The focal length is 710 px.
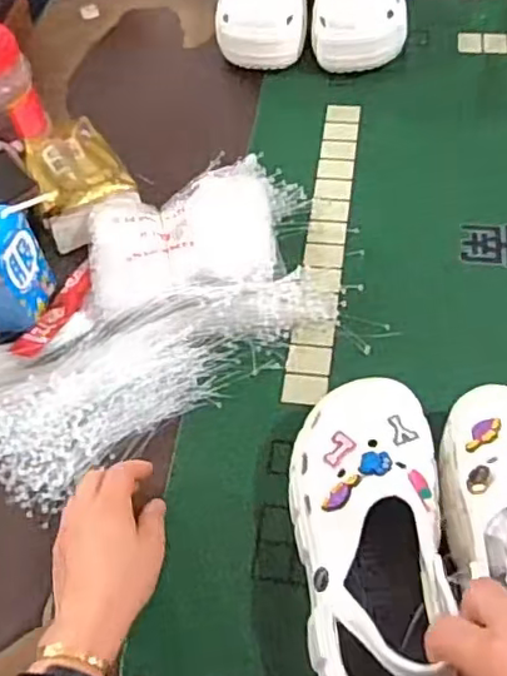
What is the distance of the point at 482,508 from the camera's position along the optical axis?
44.3 centimetres

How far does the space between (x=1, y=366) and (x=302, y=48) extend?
0.524 m

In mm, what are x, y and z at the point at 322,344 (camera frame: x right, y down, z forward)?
(62, 6, 636)

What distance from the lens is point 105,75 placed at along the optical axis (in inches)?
34.94

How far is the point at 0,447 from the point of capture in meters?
0.598

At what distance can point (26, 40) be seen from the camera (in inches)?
37.26

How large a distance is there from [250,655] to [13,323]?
1.159ft

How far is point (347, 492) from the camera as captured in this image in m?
0.470

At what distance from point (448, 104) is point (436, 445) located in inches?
17.70

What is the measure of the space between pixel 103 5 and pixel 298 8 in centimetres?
31.7

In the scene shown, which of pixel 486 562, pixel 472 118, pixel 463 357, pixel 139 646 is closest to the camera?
pixel 486 562

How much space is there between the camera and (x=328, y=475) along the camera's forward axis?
0.495 metres

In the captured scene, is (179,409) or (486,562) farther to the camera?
(179,409)

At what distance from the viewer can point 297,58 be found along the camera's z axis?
2.804 ft

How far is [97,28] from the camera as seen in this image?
0.965 m

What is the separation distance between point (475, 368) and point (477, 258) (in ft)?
0.378

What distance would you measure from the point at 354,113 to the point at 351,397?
1.389ft

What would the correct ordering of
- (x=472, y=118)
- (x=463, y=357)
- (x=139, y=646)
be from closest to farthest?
(x=139, y=646) → (x=463, y=357) → (x=472, y=118)

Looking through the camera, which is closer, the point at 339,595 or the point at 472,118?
the point at 339,595

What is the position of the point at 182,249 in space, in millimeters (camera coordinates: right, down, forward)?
(-67, -83, 665)

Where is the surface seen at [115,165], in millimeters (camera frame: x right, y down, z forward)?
(-142, -177, 729)

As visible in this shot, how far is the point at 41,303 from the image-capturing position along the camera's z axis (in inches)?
26.67

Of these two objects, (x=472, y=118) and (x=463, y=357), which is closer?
(x=463, y=357)
